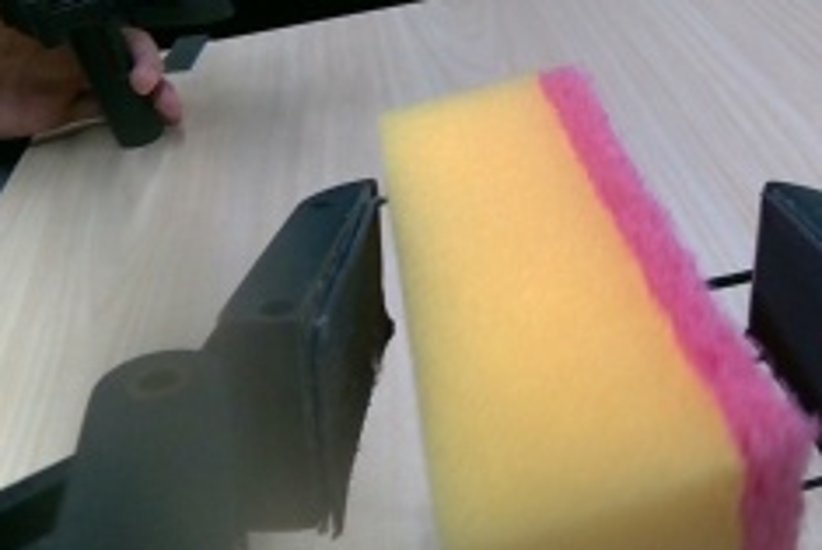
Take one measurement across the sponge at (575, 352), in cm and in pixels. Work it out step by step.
Real size ≈ 3.0 cm
Edges: (417, 376), (735, 328)
Size in pixels = sqrt((735 - 417)^2 + (376 - 328)^2) = 322 px
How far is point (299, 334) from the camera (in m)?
0.070
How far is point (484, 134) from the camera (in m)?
0.100
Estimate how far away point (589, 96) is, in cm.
10.4
